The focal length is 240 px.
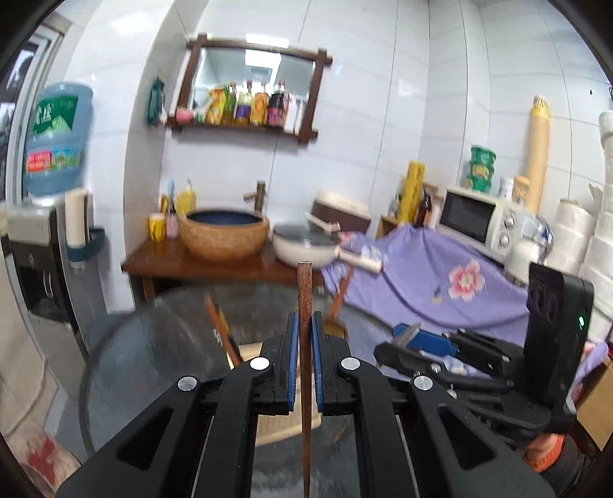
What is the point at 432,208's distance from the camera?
3.546 feet

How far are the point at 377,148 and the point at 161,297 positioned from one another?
4.278 ft

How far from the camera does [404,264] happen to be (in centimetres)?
100.0

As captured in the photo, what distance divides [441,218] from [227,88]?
48.48 inches

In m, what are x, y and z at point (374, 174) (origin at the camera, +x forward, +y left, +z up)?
(1.295, -0.405, 0.491)

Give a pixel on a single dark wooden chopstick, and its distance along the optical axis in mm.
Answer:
(305, 368), 118 mm

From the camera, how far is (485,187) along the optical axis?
84.2 cm

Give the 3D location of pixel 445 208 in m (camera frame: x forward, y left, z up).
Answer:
(1.010, -0.696, 0.247)

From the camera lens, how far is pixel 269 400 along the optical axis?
0.067 m

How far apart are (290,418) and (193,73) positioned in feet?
4.592

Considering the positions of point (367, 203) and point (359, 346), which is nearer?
point (359, 346)

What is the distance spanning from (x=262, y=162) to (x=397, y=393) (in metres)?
1.214

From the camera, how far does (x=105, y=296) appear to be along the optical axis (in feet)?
2.478

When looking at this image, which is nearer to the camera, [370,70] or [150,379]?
[150,379]

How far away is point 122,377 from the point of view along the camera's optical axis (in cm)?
29.9

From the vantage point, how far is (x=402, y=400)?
0.206 feet

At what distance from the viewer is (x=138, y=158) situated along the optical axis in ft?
2.321
